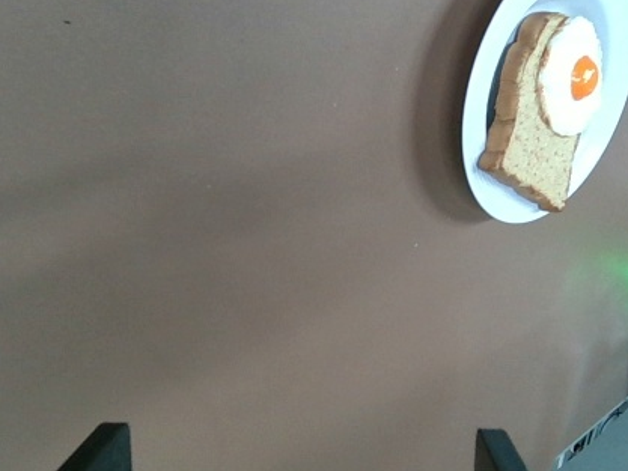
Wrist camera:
Between the surface at (x=461, y=101) and the surface at (x=29, y=255), the one more in the foreground is the surface at (x=29, y=255).
Ranking the surface at (x=3, y=387) and the surface at (x=252, y=256) by depth, the farther comes out as the surface at (x=252, y=256).
Between the surface at (x=426, y=413) and the surface at (x=463, y=23), the one that comes first in depth is the surface at (x=463, y=23).
The actual distance between the surface at (x=463, y=23) and the surface at (x=252, y=256) is close to 22.3 cm.
Relative to the camera, the surface at (x=576, y=437) sits at a depth of 85.8 cm.
